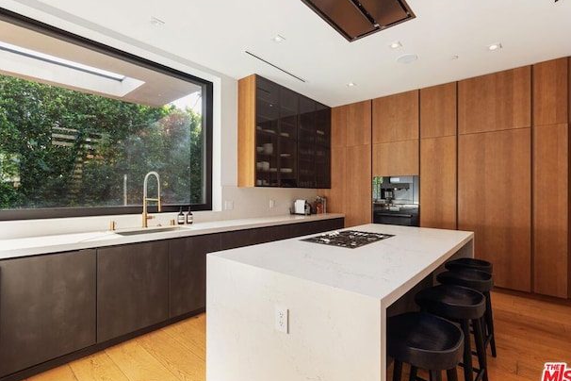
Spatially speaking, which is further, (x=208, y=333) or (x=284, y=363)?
(x=208, y=333)

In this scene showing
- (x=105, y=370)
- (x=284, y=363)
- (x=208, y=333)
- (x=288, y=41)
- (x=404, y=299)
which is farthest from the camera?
(x=288, y=41)

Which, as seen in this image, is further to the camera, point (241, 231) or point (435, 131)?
point (435, 131)

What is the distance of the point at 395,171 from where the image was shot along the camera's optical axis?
13.7 ft

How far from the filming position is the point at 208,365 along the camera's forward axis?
5.02 ft

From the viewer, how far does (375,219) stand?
437 centimetres

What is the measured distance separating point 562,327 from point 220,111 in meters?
4.07

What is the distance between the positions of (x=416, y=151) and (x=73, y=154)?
158 inches

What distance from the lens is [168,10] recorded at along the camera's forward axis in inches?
88.6

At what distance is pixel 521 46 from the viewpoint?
2.80 meters

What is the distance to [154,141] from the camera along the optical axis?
3081mm

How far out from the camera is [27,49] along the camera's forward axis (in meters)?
2.32

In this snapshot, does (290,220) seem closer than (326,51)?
No

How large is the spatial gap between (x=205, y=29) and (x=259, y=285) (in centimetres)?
230

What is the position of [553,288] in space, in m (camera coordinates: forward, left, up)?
(3.04, -2.89, -1.05)

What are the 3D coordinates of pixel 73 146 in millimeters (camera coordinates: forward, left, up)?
(2470, 1851, 381)

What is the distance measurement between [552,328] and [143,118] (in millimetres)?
4374

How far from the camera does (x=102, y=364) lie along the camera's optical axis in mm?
1949

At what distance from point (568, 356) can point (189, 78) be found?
4309mm

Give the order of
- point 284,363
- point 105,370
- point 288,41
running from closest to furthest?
point 284,363, point 105,370, point 288,41

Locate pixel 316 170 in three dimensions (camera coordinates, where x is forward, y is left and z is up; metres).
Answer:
(4.62, -0.50, 0.33)

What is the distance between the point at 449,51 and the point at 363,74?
947mm

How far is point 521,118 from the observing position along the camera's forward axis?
324cm
